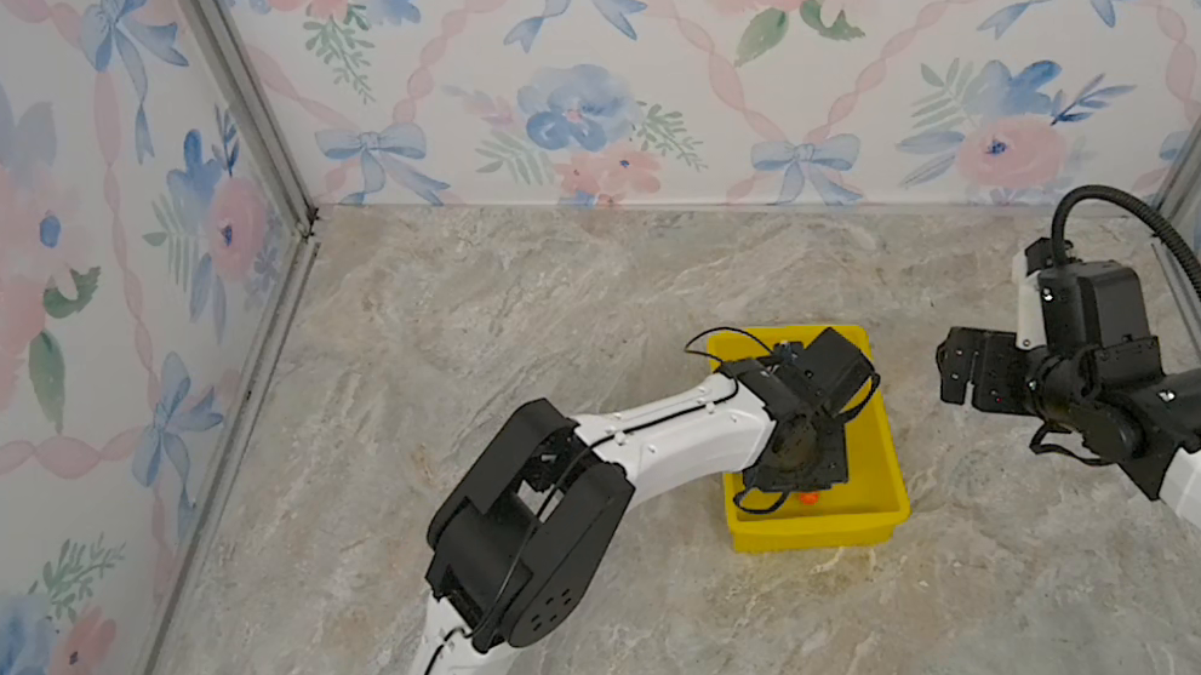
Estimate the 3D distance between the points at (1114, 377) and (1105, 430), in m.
0.050
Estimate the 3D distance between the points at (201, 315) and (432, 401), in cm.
28.1
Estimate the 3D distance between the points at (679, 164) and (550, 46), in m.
0.235
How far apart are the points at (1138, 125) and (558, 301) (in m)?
0.768
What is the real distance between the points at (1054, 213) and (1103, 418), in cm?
17.2
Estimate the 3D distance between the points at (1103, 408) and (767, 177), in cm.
69.0
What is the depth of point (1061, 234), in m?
0.698
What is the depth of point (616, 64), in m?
1.084
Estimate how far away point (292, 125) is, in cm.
115.2
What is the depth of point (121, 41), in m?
0.881
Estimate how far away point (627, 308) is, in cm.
112.7
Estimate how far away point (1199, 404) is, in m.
0.569
